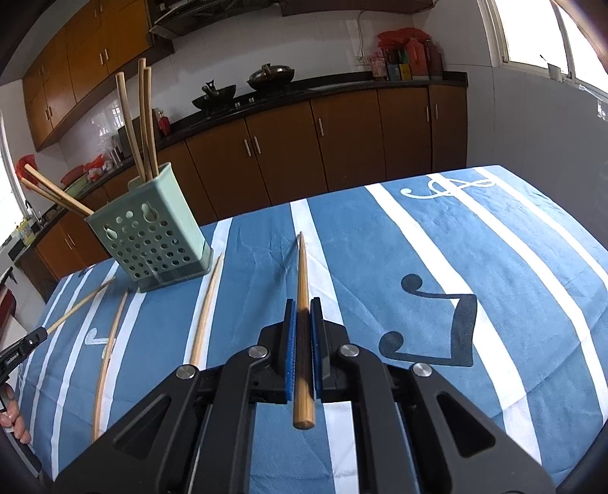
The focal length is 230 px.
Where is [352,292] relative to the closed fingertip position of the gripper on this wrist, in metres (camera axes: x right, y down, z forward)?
(0.045, 0.007, 0.090)

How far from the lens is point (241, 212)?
58.36 inches

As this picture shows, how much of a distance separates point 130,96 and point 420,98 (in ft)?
7.232

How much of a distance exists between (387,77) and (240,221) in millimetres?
1777

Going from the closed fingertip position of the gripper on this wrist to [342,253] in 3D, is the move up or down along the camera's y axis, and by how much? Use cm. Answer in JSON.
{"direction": "up", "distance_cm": 2.9}

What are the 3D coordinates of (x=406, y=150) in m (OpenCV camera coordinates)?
(0.671, -0.628, 1.339)

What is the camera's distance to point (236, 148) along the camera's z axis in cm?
122.2

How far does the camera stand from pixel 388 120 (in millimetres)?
1210

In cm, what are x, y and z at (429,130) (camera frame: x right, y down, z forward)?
(82.9, -77.1, 125.1)

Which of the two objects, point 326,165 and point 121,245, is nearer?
point 121,245

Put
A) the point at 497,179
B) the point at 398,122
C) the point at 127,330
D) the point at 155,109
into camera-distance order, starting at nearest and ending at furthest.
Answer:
1. the point at 127,330
2. the point at 497,179
3. the point at 398,122
4. the point at 155,109

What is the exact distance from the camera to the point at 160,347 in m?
0.204

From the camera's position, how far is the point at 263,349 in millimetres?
80

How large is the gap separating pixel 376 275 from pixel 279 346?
16.8cm

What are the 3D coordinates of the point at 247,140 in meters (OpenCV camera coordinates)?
(-0.319, -0.599, 1.201)

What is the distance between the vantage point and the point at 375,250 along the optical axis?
0.258 meters

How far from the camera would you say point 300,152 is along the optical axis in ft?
4.242

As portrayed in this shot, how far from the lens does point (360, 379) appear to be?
6.4 cm

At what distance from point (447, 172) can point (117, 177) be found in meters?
1.730

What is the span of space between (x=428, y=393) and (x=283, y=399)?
0.154 feet

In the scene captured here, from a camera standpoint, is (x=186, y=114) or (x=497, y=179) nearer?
(x=497, y=179)

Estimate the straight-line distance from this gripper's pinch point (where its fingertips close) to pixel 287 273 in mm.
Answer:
130

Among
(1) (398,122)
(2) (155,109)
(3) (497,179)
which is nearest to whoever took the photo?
(3) (497,179)

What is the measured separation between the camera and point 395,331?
17.5 cm

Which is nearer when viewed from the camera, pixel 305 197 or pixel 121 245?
pixel 121 245

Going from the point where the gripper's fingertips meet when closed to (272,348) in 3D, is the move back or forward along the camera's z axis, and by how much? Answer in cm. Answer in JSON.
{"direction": "back", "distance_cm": 4.4}

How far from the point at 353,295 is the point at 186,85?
6.400 feet
